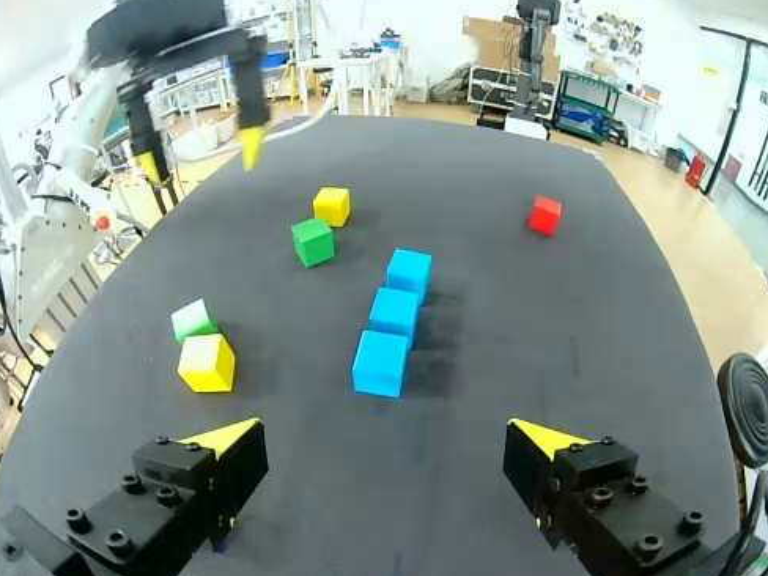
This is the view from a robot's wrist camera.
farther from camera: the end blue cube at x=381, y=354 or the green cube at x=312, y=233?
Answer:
The more distant is the green cube.
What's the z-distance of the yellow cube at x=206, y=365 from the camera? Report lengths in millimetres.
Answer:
It's roughly 188 millimetres from the lens.
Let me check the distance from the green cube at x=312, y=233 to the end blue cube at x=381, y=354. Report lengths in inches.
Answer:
About 5.5 inches apart.
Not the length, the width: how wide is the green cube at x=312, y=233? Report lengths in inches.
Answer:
1.4 inches wide.
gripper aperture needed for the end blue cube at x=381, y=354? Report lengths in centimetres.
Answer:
Just about 3.0 centimetres.
